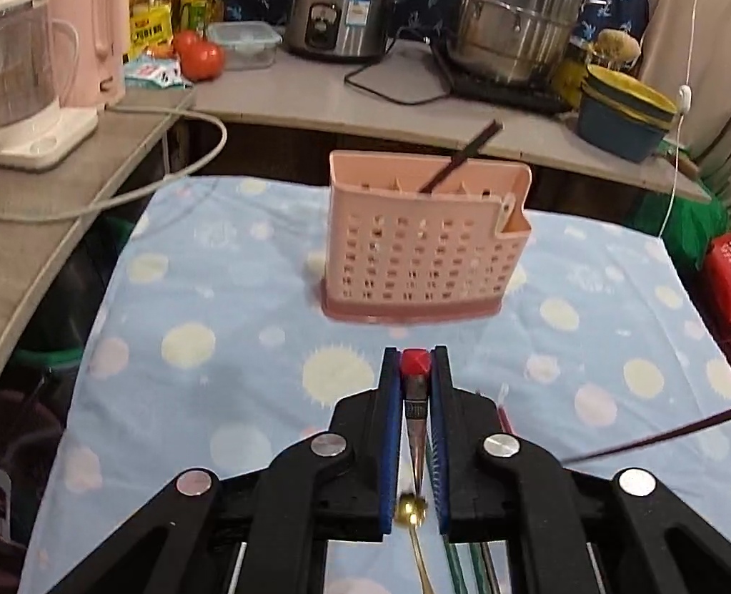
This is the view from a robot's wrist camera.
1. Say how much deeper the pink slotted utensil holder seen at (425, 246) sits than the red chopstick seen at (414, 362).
24.8 centimetres
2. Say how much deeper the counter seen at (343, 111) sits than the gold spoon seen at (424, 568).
43.0 centimetres
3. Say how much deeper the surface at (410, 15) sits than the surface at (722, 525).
77.8 centimetres
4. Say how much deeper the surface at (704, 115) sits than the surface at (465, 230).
59.4 centimetres
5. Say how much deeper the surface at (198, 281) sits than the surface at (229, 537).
36.6 centimetres
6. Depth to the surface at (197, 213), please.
50.6 centimetres
